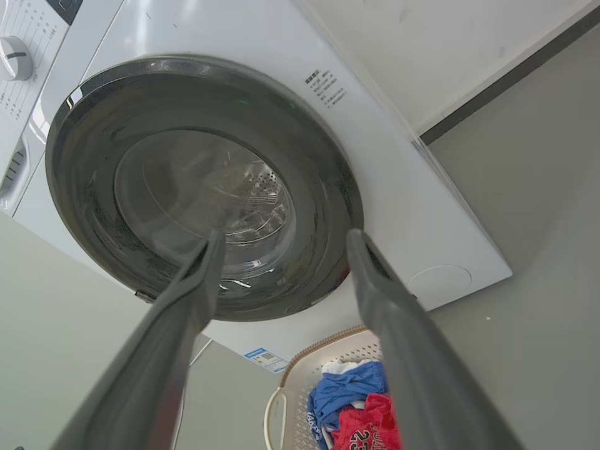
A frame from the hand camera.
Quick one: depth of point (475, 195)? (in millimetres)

767 mm.

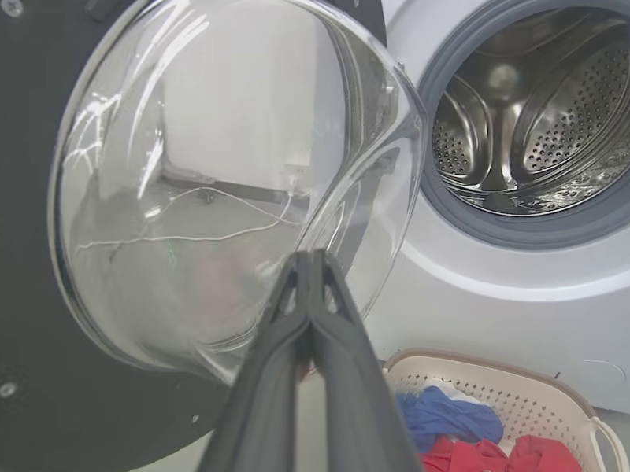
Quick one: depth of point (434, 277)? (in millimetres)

593 mm.

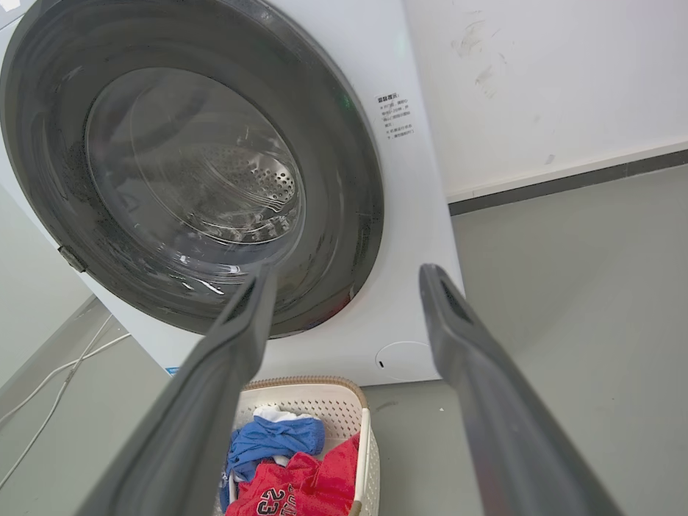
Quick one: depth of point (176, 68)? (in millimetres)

377 mm.

